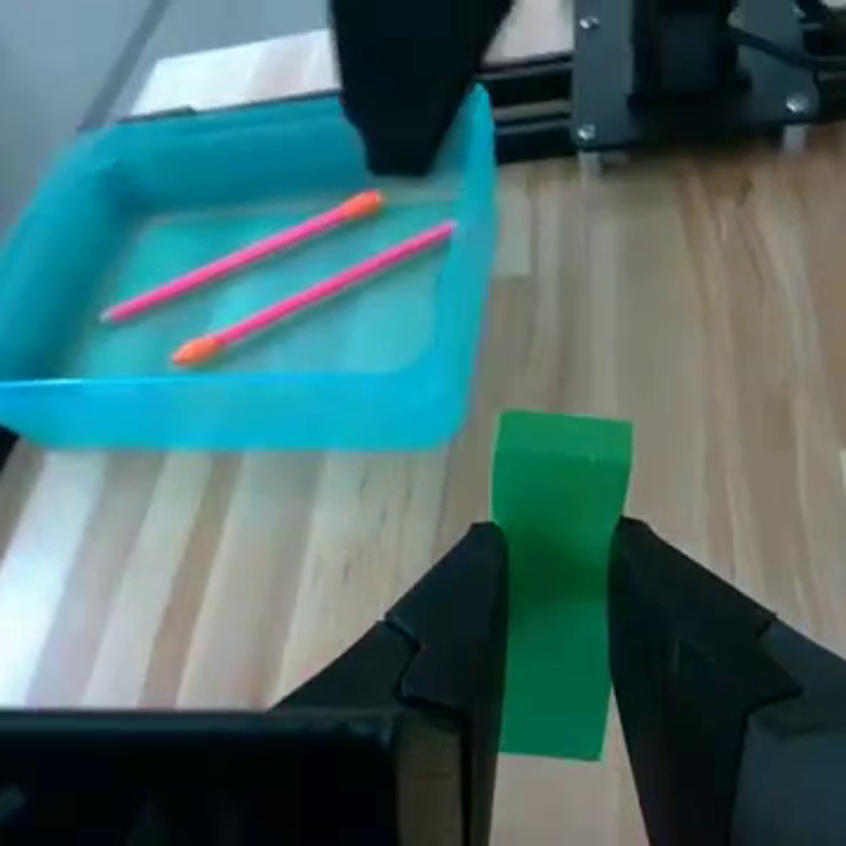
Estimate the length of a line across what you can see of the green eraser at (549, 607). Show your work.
Real size ≈ 4.6 cm
Edges: (536, 755), (567, 413)
Size in the image = √((567 − 536)² + (755 − 413)²) = 343 px
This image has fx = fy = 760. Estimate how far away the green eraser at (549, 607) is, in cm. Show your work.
Distance = focal length × real size / size in the image = 760 × 4.6 / 343 = 10.2 cm
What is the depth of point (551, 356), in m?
0.36
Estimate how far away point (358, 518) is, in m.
0.34
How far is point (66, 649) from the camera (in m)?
0.33
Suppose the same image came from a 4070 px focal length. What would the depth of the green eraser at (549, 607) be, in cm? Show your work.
Distance = focal length × real size / size in the image = 4070 × 4.6 / 343 = 54.6 cm
